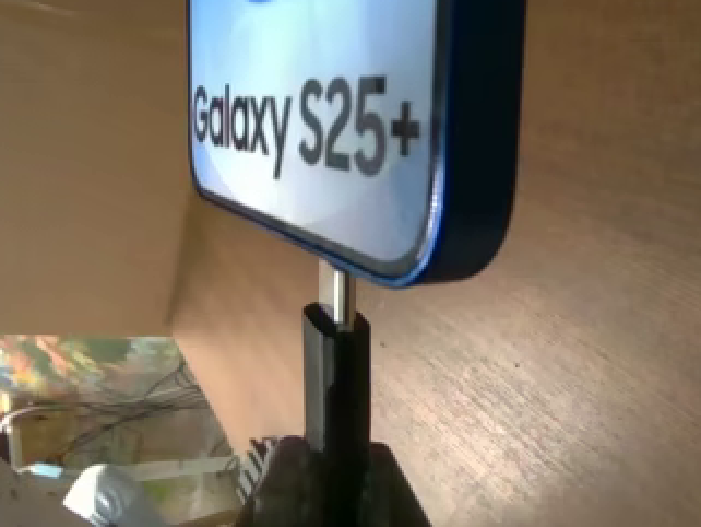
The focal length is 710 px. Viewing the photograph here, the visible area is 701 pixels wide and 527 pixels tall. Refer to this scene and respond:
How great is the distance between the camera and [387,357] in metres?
0.52

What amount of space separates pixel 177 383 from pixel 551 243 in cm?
251.9

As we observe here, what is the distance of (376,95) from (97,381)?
279.5 centimetres

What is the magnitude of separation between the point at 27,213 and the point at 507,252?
25.07 inches

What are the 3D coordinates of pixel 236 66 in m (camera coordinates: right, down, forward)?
(-0.015, -0.026, 0.091)

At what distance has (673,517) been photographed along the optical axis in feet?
1.05

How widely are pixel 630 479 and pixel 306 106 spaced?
0.32 meters

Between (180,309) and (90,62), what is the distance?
324mm

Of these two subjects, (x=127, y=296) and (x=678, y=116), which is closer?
(x=678, y=116)

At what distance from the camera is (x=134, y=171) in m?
0.88

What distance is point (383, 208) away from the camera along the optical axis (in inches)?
2.42

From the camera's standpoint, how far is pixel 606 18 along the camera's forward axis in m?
0.36

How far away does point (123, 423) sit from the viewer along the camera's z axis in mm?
2592

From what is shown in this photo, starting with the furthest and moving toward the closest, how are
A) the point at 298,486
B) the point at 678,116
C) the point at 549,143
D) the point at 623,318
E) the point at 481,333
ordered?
the point at 481,333 → the point at 549,143 → the point at 623,318 → the point at 678,116 → the point at 298,486

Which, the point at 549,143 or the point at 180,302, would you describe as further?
the point at 180,302

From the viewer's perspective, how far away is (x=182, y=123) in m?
0.88

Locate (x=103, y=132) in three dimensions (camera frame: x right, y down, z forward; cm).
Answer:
(-29.7, -15.8, 84.1)

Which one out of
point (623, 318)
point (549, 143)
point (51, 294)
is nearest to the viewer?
point (623, 318)

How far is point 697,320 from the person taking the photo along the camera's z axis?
31.2cm

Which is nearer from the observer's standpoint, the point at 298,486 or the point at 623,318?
the point at 298,486

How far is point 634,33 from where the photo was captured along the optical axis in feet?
1.13

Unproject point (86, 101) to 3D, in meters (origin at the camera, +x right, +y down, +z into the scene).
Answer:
(-0.310, -0.190, 0.819)

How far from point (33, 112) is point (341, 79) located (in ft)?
2.72
